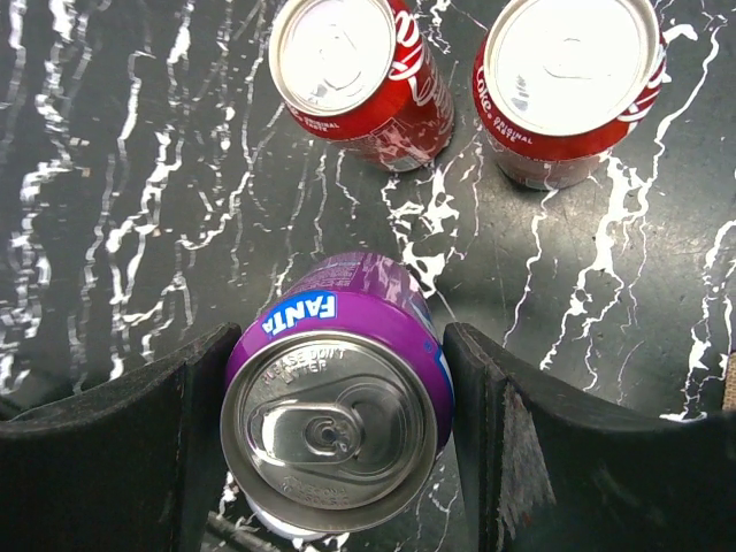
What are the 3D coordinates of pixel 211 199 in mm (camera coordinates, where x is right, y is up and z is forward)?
(-117, 60, 334)

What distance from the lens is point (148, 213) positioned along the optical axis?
1.162ft

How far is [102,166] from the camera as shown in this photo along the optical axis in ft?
1.200

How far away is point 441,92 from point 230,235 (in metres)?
0.184

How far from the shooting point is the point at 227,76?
32.2cm

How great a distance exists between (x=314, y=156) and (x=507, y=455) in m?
0.250

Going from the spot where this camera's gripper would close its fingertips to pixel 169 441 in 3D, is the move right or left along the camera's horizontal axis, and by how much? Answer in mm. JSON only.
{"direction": "left", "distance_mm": 34}

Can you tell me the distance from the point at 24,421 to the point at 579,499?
0.085m

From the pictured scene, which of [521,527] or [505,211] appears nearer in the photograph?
[521,527]

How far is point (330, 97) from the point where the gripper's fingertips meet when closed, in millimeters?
93

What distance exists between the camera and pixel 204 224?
0.338m

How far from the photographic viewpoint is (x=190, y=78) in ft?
1.090

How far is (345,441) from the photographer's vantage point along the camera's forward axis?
10.8 centimetres

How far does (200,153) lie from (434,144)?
0.182 meters

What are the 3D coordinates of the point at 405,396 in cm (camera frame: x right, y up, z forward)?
(0.9, -2.7, 10.7)

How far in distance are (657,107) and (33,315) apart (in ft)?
1.651

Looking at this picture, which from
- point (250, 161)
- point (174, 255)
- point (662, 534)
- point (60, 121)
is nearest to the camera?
point (662, 534)

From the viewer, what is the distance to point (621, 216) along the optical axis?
248 millimetres

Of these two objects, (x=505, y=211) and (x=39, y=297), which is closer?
(x=505, y=211)

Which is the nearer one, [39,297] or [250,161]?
[250,161]

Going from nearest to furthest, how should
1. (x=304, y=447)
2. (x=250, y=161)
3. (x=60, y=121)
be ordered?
1. (x=304, y=447)
2. (x=250, y=161)
3. (x=60, y=121)

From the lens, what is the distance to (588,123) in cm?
14.8

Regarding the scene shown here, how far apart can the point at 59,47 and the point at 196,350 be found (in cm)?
39.5

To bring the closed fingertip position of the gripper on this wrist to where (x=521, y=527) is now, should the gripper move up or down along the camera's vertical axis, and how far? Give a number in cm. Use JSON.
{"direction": "down", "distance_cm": 3.2}

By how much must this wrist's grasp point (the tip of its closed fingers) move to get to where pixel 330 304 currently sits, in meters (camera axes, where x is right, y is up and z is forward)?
(-0.001, 0.011, -0.036)

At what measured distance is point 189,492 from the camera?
4.14 inches

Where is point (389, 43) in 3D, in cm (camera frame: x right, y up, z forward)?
(0.8, 8.9, 16.9)
